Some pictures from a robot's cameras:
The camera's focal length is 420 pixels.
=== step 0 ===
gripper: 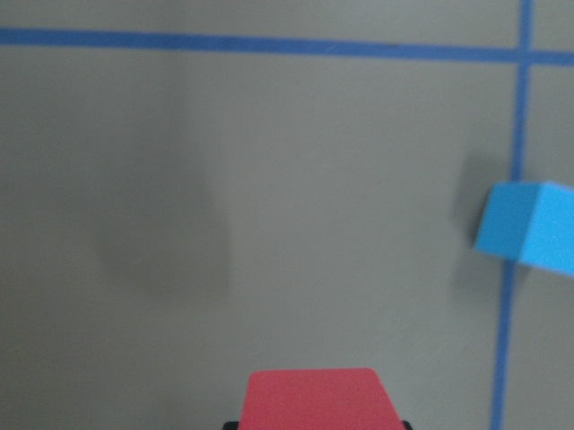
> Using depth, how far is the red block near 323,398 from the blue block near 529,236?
Roughly 17.7 centimetres.
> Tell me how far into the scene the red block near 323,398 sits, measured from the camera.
Estimated at 14.5 centimetres.
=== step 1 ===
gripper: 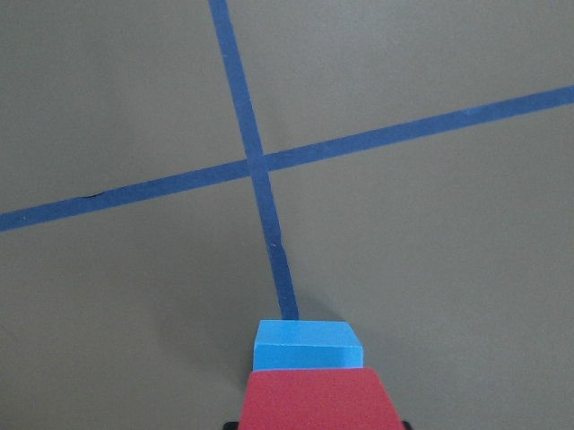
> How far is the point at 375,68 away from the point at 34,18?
Roughly 20.0 centimetres.
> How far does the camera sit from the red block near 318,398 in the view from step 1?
It's 14.5 centimetres away.
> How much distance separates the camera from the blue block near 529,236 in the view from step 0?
25.0 centimetres, roughly.
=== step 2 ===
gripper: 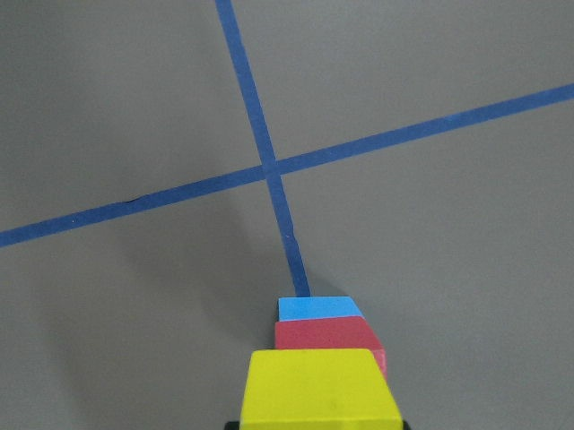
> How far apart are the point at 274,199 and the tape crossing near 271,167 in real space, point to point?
My estimate is 2.1 centimetres.
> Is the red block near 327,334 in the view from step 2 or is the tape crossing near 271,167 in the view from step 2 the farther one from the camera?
The tape crossing is further away.
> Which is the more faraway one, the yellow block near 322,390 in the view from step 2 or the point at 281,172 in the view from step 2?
The point at 281,172 in the view from step 2, it's more distant.
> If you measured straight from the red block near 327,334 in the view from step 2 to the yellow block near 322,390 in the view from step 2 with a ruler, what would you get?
About 6.8 centimetres, straight-line.
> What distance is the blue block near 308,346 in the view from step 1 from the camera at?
Close to 19.0 centimetres.
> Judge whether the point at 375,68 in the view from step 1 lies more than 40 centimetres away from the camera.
No
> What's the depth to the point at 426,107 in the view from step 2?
Its depth is about 27.9 centimetres.
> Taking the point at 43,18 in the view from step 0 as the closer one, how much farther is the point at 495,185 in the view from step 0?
Estimated 4.2 centimetres.
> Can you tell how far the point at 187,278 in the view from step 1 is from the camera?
24.0 centimetres or so.
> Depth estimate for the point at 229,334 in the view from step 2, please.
The depth is 29.1 centimetres.
